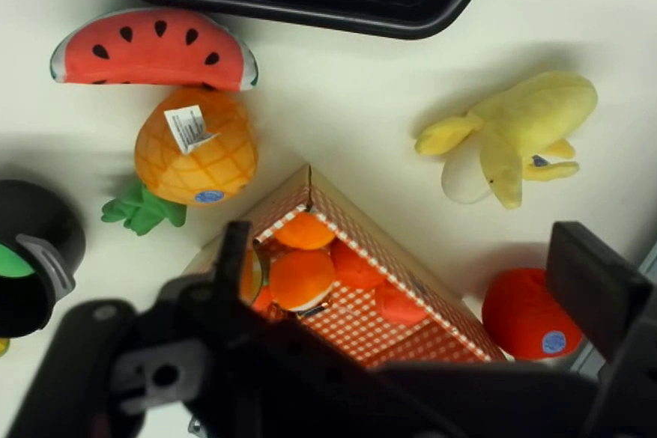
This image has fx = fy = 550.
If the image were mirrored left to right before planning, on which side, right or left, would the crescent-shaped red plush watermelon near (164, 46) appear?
right
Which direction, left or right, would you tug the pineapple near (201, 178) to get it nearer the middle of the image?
right
